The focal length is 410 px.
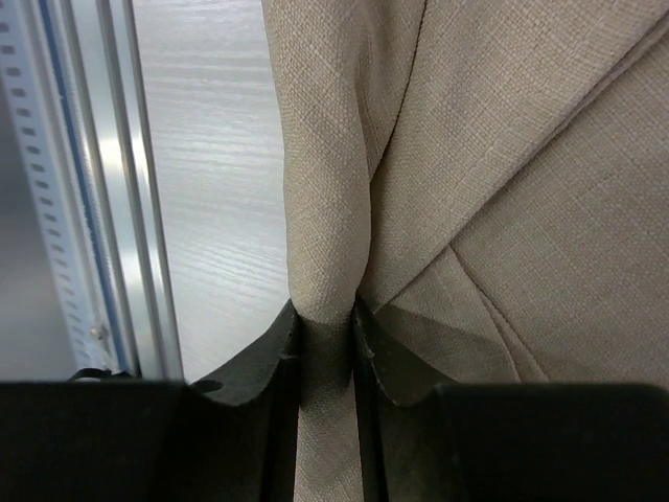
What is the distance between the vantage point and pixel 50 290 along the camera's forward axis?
30.5 cm

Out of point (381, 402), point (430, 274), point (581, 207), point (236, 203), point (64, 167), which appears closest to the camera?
point (381, 402)

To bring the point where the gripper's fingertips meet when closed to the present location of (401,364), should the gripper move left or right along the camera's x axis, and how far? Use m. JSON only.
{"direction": "right", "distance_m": 0.018}

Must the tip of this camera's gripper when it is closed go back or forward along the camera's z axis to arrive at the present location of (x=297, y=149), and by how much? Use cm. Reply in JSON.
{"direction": "back", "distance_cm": 2.7}

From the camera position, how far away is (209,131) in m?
0.17

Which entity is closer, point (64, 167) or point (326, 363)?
point (326, 363)

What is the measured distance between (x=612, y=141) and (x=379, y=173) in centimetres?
6.3

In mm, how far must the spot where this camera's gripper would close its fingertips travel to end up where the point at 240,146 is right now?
72

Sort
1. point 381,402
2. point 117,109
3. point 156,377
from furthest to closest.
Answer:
point 156,377 > point 117,109 > point 381,402

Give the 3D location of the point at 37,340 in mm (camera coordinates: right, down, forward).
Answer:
(-263, 79, 360)

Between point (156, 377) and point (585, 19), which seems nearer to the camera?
point (585, 19)

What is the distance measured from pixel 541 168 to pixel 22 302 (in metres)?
0.41

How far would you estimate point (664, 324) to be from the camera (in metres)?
0.10

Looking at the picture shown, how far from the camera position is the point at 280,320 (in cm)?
13.0

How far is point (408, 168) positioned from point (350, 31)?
0.140 ft

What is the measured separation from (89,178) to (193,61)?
0.361 ft

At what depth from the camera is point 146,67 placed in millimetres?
175

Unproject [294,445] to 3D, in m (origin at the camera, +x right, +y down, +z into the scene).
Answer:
(-0.012, 0.060, 0.126)

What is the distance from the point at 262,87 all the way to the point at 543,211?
0.10 metres

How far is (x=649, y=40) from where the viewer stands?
8.7 centimetres

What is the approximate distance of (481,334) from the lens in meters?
0.13

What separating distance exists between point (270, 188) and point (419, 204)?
0.06m

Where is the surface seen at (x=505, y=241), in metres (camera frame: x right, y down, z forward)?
(0.050, -0.003, 0.118)

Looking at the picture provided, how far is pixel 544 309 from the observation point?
117mm

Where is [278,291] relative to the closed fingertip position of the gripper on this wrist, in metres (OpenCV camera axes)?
(-0.021, -0.004, 0.027)

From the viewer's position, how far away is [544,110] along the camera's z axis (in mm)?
101

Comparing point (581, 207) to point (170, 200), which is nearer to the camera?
point (581, 207)
